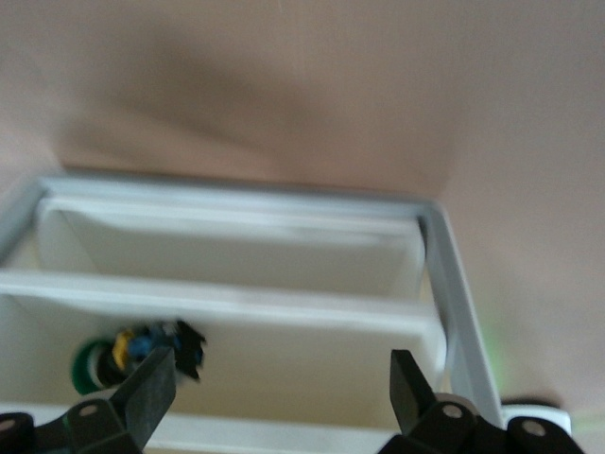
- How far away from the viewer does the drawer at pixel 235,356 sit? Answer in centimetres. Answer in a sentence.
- The distance from the camera to the drawer at pixel 235,356 comes out to 23.7 cm.
